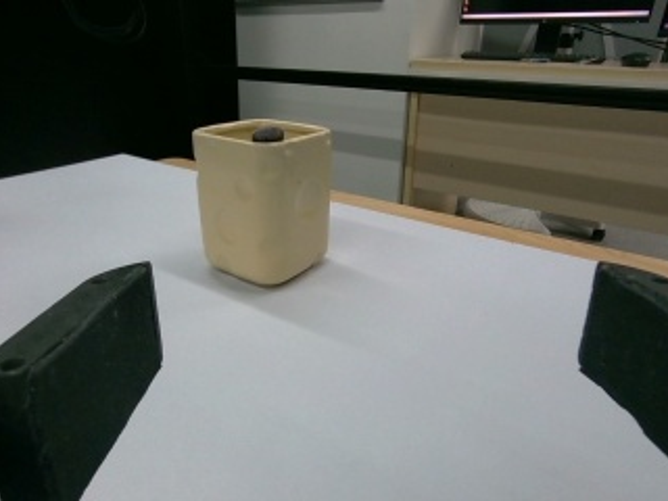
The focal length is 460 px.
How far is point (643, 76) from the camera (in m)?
1.097
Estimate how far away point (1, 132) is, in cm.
126.5
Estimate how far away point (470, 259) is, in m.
0.390
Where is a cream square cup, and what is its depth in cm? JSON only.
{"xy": [264, 180], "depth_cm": 29.8}
